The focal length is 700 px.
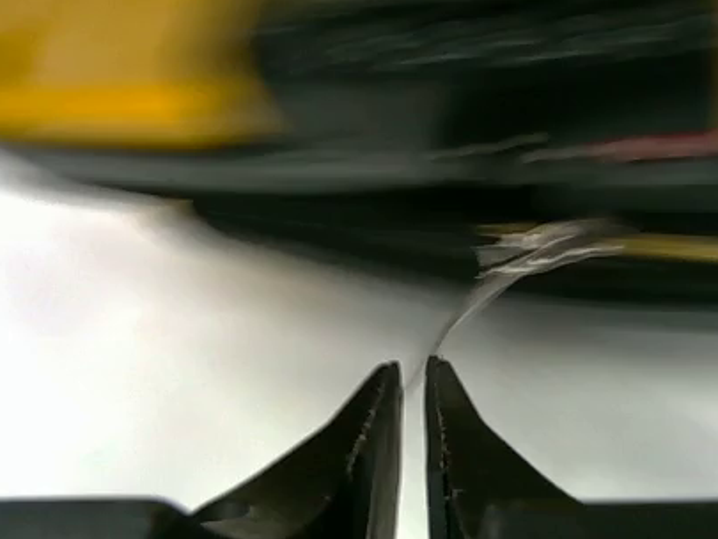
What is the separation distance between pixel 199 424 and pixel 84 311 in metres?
0.09

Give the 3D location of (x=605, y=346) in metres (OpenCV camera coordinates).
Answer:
(0.085, 0.026, 0.233)

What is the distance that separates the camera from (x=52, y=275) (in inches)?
13.71

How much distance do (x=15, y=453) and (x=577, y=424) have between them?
0.785 feet

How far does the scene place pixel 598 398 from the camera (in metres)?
0.23

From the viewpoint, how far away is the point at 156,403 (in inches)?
11.71

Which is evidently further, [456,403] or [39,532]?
[456,403]

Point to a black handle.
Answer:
(488, 54)

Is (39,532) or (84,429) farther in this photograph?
(84,429)

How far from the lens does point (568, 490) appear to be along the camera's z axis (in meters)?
0.22

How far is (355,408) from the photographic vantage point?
0.12m

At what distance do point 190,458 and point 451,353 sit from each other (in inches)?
4.40

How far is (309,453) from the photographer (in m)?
0.10

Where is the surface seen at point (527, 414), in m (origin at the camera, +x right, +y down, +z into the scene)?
(0.058, 0.050, 0.236)

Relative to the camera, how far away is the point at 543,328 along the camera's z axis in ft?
0.80

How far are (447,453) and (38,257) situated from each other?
1.027 feet

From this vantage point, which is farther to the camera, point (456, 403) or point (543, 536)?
point (456, 403)

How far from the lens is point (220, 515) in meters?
0.07
